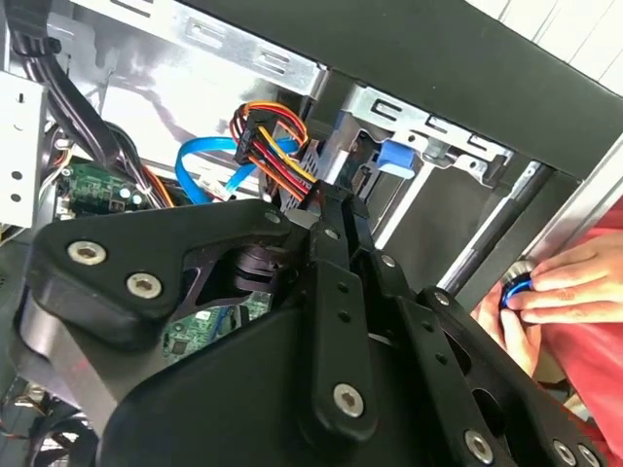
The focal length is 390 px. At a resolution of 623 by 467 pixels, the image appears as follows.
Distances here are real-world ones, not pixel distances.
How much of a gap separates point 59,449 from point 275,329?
376mm

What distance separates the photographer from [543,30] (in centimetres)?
31.0

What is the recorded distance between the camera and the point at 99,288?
64 mm

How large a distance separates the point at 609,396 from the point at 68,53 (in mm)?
771

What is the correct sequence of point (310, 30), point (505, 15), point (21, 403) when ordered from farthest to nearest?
point (21, 403), point (505, 15), point (310, 30)

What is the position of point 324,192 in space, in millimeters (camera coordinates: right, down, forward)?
(6, -15, 148)

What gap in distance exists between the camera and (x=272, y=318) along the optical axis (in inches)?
3.23

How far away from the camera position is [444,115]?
0.484ft

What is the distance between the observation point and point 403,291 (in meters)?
0.114

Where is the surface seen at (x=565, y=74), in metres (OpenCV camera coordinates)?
(0.098, -0.060, 0.146)

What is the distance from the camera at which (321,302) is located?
8.2cm

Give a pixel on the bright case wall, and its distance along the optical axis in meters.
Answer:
(176, 107), 0.295 meters

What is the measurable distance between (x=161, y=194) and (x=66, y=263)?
7.97 inches

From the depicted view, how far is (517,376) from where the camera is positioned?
0.097 metres

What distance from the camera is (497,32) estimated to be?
0.133 meters

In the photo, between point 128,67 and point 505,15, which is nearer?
point 128,67

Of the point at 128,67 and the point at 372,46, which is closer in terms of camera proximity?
the point at 372,46

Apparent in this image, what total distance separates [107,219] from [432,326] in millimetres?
78
